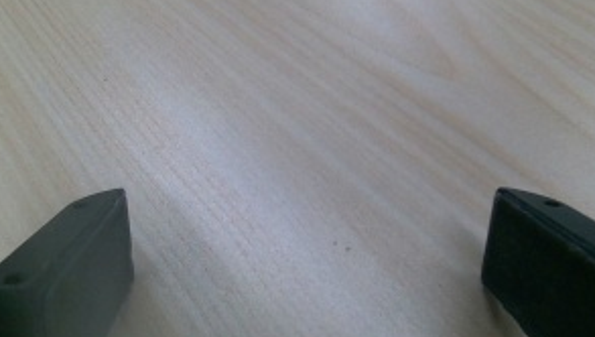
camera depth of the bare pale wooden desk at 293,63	18 cm
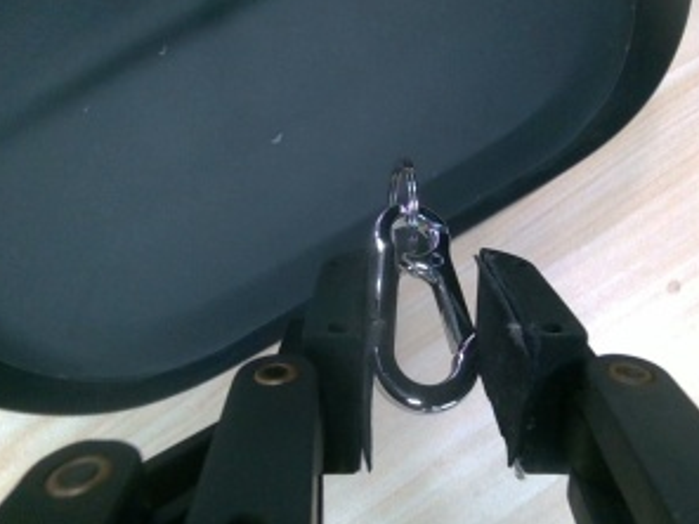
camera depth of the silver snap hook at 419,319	20 cm
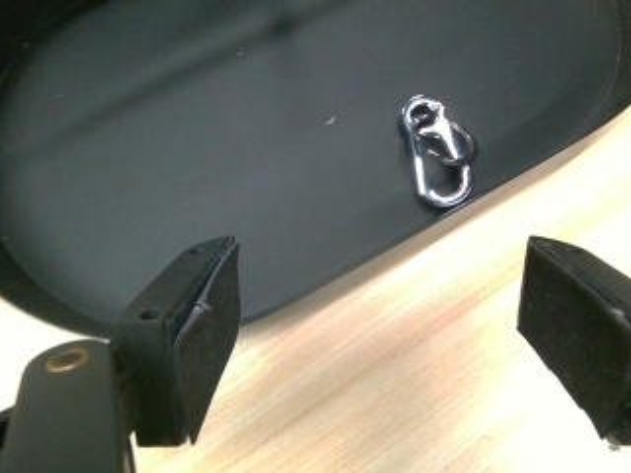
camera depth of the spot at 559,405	17 cm
